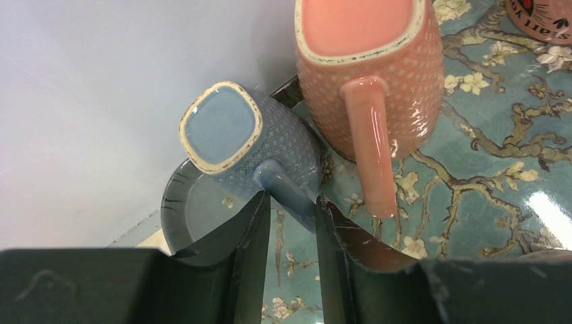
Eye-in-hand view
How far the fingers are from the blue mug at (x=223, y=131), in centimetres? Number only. 4.8
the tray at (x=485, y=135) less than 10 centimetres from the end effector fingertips nope
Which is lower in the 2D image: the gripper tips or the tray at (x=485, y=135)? the gripper tips
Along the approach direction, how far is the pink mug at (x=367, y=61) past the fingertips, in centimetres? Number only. 1.5
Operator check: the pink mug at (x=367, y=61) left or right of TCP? right
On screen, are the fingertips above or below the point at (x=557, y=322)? above
